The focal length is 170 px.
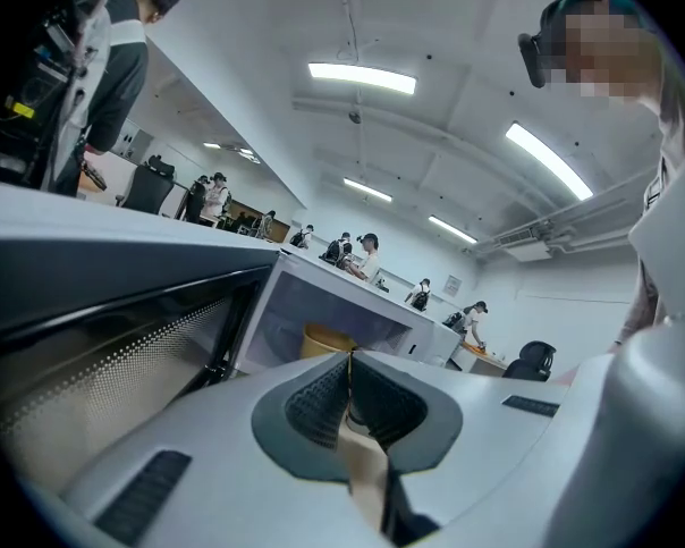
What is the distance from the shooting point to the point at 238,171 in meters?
4.055

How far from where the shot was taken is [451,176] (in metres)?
2.527

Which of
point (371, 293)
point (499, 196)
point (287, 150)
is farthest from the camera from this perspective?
point (287, 150)

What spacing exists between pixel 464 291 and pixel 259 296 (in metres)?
5.358

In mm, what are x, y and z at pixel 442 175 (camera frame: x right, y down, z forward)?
(1858, -1827, 2623)

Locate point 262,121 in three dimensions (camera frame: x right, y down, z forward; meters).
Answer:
(-1.298, -2.433, 2.045)

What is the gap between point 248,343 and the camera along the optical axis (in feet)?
0.861

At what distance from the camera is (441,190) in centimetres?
304.2

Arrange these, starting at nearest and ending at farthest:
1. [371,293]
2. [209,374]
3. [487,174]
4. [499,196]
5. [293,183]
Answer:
[209,374] < [371,293] < [487,174] < [499,196] < [293,183]

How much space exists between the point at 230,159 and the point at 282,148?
2.712 meters

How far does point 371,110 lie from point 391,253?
330.7cm

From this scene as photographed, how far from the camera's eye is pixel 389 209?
4388 millimetres

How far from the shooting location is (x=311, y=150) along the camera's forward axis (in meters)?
3.558

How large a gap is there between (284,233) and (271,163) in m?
1.993

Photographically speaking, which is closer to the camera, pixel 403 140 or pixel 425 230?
pixel 403 140

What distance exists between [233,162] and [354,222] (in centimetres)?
409.9

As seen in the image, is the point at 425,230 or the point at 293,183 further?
the point at 425,230

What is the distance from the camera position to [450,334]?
32.9 cm

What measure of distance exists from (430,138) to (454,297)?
3970 mm

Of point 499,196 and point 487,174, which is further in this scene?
point 499,196

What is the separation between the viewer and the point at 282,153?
2.884 metres

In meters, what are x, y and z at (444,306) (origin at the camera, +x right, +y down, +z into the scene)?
(2.811, 0.929, 4.302)

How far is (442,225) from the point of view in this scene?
3192 mm
